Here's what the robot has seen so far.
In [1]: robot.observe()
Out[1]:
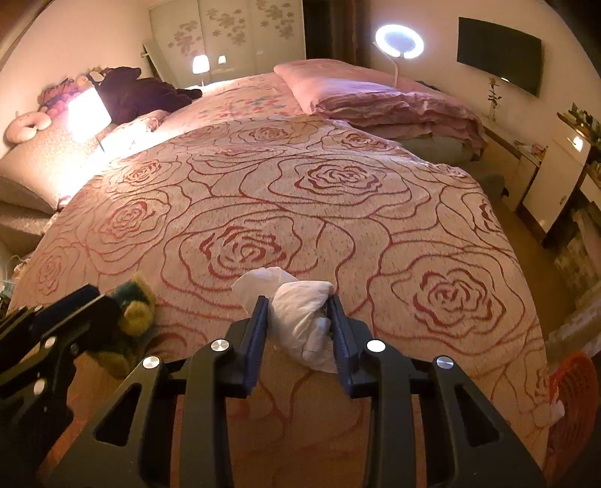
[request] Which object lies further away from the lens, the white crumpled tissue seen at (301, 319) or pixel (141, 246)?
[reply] pixel (141, 246)
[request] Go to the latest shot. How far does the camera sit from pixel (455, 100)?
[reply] about 0.707 m
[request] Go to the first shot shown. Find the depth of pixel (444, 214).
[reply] about 0.182 m
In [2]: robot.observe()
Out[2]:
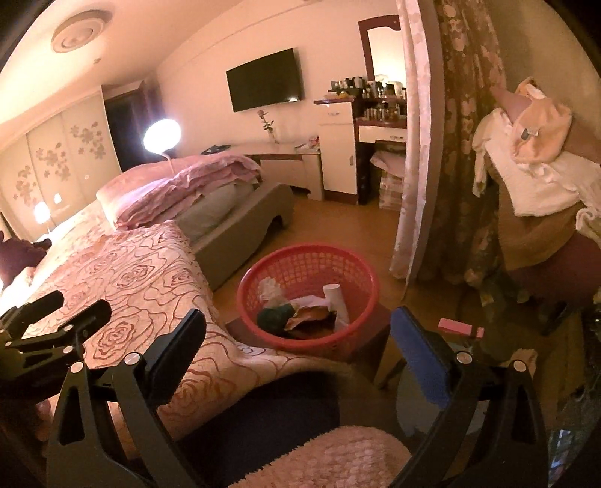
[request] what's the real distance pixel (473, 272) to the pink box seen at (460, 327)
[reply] about 0.566 m
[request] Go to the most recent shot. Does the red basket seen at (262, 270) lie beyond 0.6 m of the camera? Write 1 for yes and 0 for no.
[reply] 0
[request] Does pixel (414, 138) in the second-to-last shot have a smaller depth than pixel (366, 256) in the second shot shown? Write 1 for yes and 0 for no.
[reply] 1
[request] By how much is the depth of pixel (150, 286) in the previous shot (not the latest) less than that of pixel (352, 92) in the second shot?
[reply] 1.219 m
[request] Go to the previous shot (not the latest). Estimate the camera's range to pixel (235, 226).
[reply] about 0.178 m
